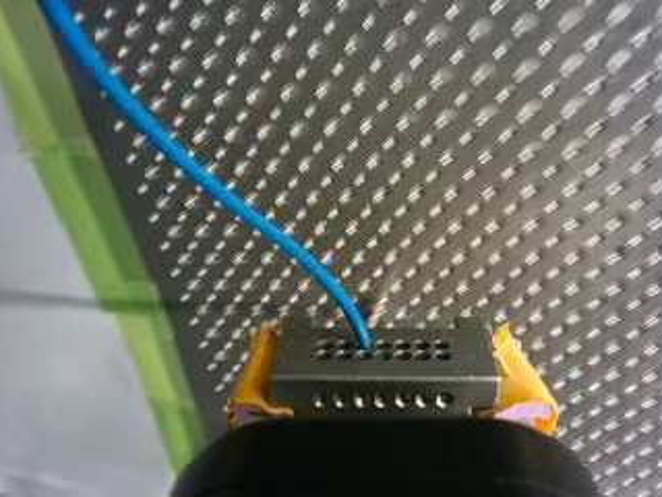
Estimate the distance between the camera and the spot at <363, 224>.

35.5 centimetres

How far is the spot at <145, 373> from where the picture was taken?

48.2 centimetres

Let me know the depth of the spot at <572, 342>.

35.2 centimetres

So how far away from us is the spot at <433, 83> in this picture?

30.4 centimetres

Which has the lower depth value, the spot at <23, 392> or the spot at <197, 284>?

the spot at <197, 284>

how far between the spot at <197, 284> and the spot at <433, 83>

20.8 centimetres

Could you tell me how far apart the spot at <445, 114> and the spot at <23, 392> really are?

44.3 centimetres

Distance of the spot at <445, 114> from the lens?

30.9 centimetres

